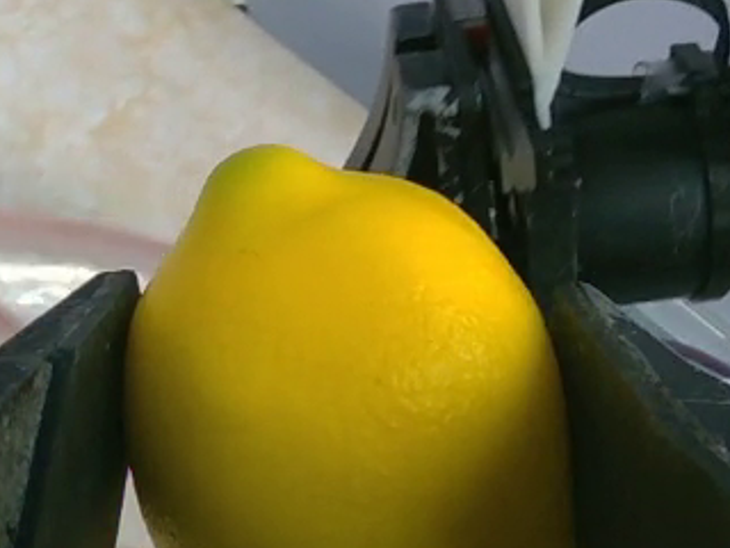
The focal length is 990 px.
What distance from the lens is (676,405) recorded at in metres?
0.097

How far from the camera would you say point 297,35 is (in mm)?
726

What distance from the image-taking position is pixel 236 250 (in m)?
0.125

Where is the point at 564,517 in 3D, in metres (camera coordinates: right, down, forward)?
(0.024, 0.029, 0.122)

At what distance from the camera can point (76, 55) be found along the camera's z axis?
1.796 feet

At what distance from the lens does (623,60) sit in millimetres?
676

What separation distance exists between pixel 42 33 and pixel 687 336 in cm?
52.0

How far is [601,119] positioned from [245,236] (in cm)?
13.0

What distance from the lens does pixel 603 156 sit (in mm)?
226

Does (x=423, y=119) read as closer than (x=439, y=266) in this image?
No

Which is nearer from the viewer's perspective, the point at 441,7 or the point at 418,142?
the point at 418,142

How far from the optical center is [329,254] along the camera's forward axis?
4.71 inches

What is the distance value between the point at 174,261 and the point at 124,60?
46.6cm

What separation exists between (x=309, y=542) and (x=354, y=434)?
0.49 inches

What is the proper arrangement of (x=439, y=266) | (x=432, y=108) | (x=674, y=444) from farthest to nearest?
(x=432, y=108)
(x=439, y=266)
(x=674, y=444)

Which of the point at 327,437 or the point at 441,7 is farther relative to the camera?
the point at 441,7

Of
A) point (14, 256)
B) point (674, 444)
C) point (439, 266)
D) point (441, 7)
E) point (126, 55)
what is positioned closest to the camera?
point (674, 444)

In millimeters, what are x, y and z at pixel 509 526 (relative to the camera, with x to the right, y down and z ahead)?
(16, 28, 114)

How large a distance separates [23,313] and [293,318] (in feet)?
1.223

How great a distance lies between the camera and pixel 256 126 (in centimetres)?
60.6

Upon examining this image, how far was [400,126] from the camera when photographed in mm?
213

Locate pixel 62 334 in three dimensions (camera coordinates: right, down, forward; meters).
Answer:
(-0.036, 0.007, 0.116)

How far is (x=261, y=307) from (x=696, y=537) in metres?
0.054
